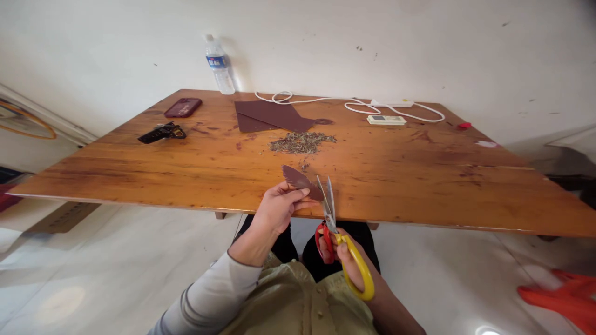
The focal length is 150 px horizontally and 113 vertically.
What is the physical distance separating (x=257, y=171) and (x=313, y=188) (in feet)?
0.506

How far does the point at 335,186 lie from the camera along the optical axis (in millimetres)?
323

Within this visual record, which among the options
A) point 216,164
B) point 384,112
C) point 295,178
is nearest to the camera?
point 295,178

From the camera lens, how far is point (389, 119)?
495mm

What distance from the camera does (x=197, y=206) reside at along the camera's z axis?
0.284 metres

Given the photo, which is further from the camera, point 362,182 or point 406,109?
point 406,109

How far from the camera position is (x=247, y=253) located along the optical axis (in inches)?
7.67

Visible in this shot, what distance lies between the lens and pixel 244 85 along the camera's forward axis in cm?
63.4

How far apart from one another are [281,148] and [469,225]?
17.82 inches

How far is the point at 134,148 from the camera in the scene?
39.3cm

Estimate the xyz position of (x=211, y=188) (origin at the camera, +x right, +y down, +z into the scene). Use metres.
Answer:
(-0.174, 0.058, 0.312)

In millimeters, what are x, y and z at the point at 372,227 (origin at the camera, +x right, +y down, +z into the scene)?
(496, 486, 896)

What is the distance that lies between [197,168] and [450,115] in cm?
90.3

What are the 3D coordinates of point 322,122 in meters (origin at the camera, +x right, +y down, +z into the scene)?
(0.105, -0.208, 0.499)

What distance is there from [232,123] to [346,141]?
1.222 feet

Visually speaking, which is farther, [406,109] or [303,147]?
[406,109]

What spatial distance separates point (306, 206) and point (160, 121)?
589mm

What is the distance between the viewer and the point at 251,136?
17.31 inches

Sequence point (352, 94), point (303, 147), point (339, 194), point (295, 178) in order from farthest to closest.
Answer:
point (352, 94), point (303, 147), point (339, 194), point (295, 178)

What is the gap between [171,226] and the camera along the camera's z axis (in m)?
0.838

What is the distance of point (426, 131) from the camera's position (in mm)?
485

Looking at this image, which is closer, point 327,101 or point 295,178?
point 295,178

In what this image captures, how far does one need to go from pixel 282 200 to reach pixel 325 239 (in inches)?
5.77
